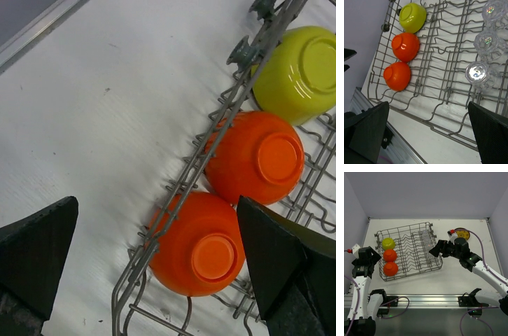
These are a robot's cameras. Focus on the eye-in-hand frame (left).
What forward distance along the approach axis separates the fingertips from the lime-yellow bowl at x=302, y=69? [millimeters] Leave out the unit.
172
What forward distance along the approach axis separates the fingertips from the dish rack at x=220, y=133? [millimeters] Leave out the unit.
91
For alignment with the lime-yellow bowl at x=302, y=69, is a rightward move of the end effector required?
yes
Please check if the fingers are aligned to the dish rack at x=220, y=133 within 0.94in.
no
